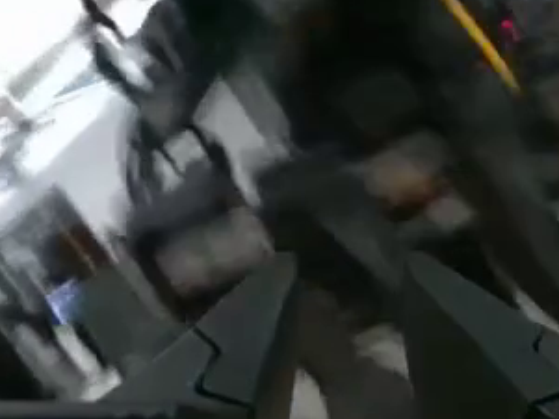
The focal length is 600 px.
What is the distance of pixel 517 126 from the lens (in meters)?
0.199

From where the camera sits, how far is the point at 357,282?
0.610 ft

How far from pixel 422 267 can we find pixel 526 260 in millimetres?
92

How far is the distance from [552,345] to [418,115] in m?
0.140

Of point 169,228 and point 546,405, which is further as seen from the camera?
point 169,228

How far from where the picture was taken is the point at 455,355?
0.268 feet

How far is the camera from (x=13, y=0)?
3159mm

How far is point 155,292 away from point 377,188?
80 millimetres

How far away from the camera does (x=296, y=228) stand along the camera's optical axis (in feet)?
0.607

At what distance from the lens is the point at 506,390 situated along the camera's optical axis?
2.65 inches

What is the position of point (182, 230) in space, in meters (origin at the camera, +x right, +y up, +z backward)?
(-0.030, -0.007, -0.192)

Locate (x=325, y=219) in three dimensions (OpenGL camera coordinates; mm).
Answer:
(14, -3, -184)

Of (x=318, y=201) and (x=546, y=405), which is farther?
(x=318, y=201)

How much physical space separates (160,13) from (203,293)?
13.8 cm

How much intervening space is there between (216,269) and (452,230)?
79mm

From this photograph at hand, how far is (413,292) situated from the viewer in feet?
0.324

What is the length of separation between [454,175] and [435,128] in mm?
17

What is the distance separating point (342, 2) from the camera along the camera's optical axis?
182mm

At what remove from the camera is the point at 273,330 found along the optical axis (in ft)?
0.249

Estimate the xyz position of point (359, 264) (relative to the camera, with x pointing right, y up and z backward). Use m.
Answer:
(0.025, -0.017, -0.184)
